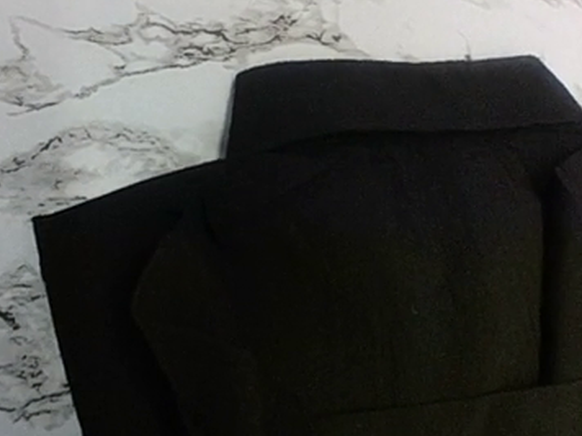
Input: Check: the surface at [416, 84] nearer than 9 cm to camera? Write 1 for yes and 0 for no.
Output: 0
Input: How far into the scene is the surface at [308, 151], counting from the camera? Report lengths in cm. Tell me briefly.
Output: 16.8 cm, roughly.
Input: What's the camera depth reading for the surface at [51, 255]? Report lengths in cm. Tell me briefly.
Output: Maybe 14.2 cm.
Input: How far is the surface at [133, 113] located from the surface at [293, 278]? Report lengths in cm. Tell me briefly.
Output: 7.1 cm
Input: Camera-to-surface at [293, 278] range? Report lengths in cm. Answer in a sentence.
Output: I'd say 15.7 cm.
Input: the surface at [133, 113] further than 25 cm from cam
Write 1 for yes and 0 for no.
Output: 0
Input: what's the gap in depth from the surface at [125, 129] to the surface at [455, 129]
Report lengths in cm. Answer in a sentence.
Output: The gap is 3.0 cm.
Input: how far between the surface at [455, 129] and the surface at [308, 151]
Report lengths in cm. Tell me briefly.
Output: About 6.1 cm, straight-line.
